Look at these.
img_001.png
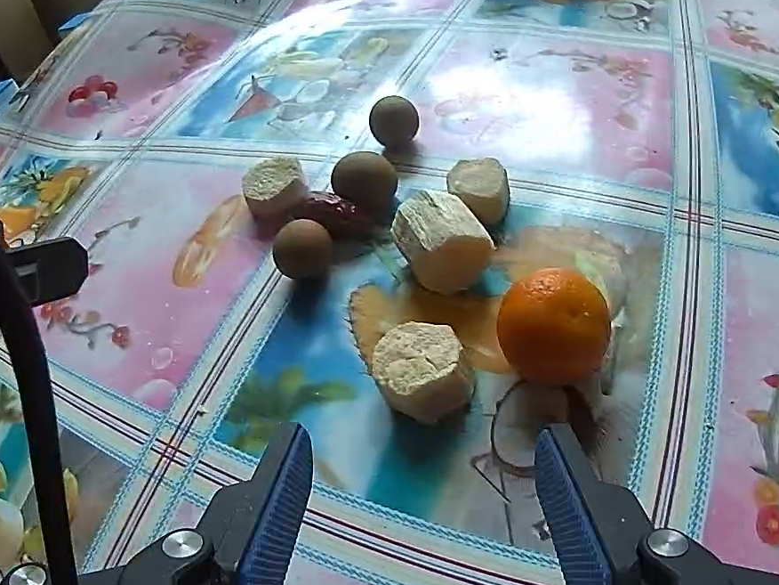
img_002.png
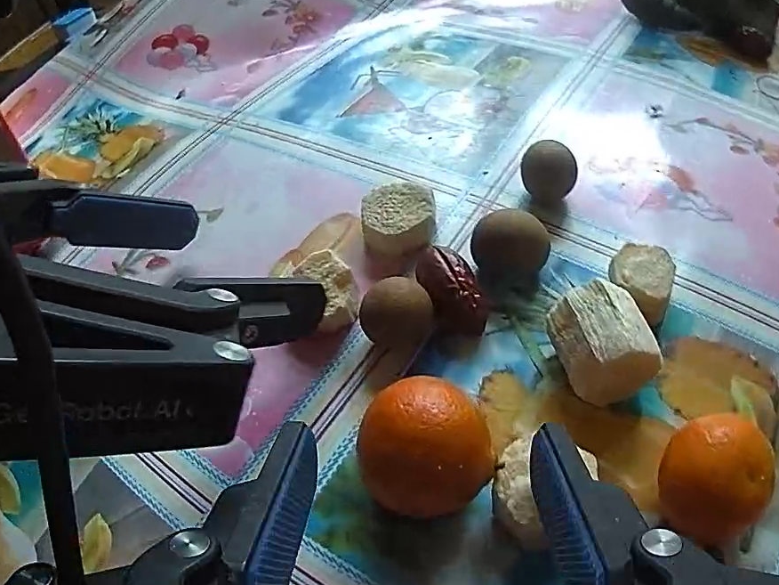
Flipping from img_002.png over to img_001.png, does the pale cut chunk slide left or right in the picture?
left
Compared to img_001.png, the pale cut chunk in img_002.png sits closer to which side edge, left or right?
right
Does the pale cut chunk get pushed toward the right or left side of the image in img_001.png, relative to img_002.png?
left
